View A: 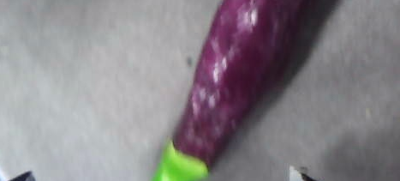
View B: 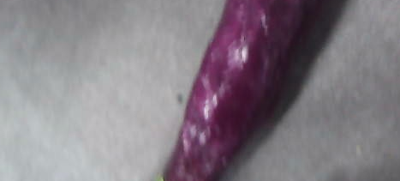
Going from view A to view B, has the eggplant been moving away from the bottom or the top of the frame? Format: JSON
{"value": "the top"}
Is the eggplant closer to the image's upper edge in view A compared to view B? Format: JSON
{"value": "yes"}
